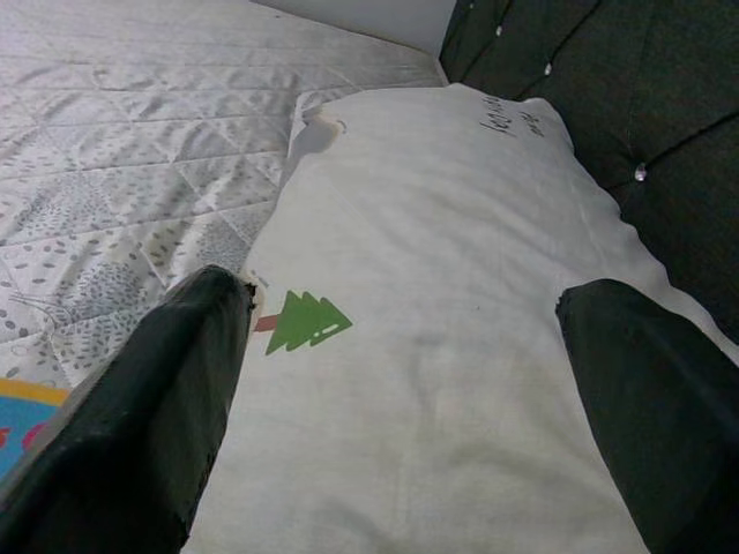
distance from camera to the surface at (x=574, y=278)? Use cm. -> The z-distance from the camera to the surface at (x=574, y=278) is 26 centimeters.
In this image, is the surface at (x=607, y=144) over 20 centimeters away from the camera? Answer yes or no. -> yes
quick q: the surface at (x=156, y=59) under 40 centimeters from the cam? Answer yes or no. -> no
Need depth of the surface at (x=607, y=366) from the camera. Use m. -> The camera is separated from the surface at (x=607, y=366) by 0.08 meters.
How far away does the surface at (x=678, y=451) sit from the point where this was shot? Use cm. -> Along the camera's viewing axis, the surface at (x=678, y=451) is 7 centimeters out.
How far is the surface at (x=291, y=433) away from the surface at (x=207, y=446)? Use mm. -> As the crow flies, the surface at (x=291, y=433) to the surface at (x=207, y=446) is 134 millimeters.
